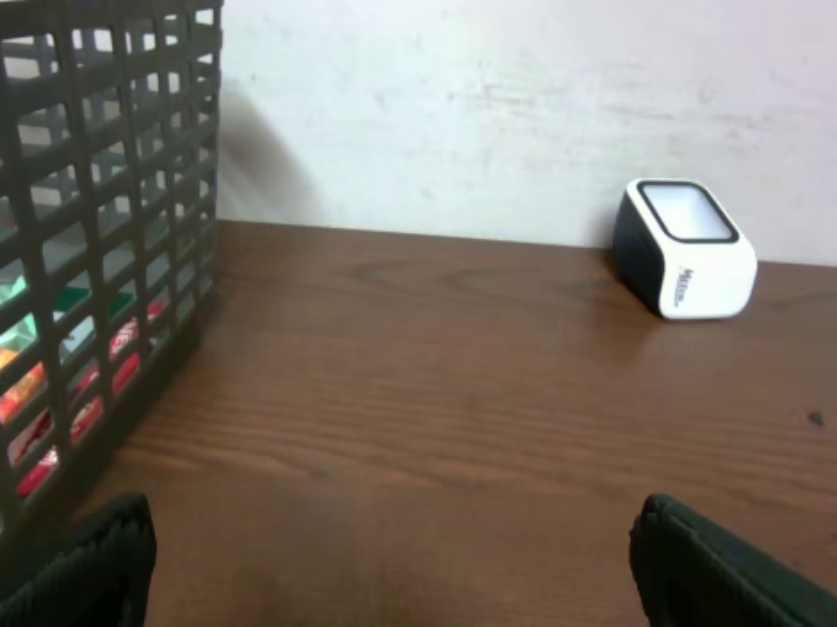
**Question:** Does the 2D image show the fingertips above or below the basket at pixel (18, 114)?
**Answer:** below

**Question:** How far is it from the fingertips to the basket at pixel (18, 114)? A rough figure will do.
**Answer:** about 19 centimeters

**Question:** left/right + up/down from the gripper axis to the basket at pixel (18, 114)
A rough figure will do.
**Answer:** 13 centimeters left, then 5 centimeters up

